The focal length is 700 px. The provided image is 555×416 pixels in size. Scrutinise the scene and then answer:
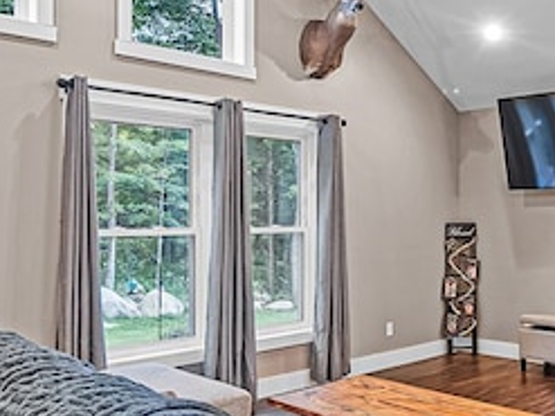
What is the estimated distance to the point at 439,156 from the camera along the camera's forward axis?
626cm

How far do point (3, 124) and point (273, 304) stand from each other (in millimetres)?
2237

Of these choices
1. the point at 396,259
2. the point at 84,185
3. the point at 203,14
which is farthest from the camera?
the point at 396,259

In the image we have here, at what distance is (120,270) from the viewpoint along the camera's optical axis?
4546 millimetres

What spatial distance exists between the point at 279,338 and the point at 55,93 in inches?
86.4

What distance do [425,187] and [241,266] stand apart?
2219mm

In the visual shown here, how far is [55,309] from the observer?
4172mm

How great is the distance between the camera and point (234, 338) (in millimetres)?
4601

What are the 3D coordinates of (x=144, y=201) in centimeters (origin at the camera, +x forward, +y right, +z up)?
(464, -80, 4)

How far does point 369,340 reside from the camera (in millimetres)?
5665

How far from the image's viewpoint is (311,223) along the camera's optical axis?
546 centimetres

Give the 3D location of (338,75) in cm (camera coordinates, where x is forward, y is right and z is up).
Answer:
(543, 49, 102)

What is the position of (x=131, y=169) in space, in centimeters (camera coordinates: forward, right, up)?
(459, -87, 24)

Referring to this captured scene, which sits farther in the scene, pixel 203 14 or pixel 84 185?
pixel 203 14

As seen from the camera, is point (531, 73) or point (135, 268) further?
point (531, 73)

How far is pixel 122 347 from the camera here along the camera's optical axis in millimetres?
4543

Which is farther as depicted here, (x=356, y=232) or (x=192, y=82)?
(x=356, y=232)

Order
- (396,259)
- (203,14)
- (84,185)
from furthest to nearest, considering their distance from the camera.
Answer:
(396,259) > (203,14) > (84,185)

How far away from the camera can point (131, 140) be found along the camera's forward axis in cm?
460

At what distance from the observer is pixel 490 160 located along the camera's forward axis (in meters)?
6.19

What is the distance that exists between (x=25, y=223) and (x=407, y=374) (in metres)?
3.05

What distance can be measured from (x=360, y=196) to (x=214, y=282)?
61.2 inches

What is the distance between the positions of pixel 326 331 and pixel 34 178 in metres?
2.25
